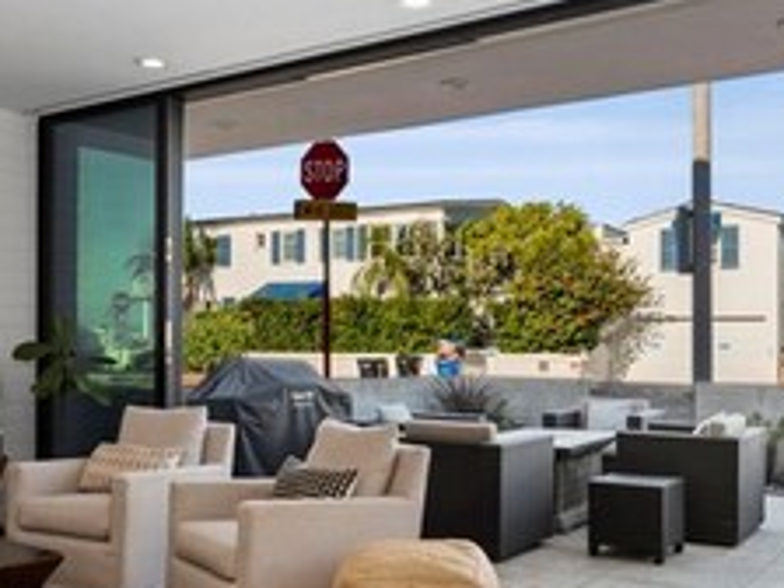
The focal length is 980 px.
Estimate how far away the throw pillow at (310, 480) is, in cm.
375.8
